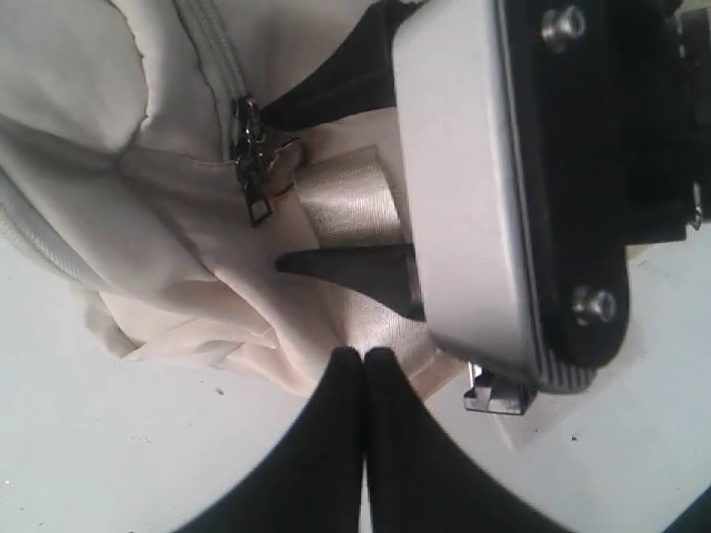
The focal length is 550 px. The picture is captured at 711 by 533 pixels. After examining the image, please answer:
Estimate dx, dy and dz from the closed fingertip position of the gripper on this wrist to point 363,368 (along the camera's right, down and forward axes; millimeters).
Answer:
(0, -8, -15)

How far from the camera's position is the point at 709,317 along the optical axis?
1.218 ft

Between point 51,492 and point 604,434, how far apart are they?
30.8cm

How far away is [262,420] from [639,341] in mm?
243

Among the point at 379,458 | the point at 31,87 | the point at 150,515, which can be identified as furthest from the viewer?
the point at 150,515

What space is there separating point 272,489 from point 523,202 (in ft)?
0.207

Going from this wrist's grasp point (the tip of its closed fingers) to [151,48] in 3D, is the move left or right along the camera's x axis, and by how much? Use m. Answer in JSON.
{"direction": "left", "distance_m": 0.075}

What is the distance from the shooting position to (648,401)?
0.347m

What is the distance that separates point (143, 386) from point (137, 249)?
0.130m

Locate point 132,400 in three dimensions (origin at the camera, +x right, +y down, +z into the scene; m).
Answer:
(-0.117, 0.084, 0.291)

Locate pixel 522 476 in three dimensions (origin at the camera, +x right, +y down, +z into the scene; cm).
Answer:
(9.7, 13.6, 31.8)

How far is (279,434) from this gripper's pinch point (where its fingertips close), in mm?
200

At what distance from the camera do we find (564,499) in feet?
1.049

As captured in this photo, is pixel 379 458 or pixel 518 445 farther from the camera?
pixel 518 445

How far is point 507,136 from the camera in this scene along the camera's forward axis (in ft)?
0.319

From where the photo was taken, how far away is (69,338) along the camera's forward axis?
0.961 feet

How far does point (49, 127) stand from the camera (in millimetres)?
188

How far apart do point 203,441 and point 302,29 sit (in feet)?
0.702

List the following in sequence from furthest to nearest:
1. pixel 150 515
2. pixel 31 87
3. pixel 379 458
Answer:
pixel 150 515, pixel 31 87, pixel 379 458

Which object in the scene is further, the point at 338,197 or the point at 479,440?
the point at 479,440

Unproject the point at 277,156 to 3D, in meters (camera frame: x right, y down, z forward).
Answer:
(-0.033, -0.037, 0.233)

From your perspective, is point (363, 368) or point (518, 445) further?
point (518, 445)

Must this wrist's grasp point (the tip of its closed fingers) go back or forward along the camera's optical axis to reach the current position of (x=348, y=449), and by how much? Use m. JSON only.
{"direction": "back", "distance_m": 0.040}

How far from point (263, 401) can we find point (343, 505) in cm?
24.9

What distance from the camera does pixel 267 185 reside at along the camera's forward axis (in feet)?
0.756

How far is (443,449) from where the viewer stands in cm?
7.8

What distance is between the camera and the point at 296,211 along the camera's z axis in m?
0.229
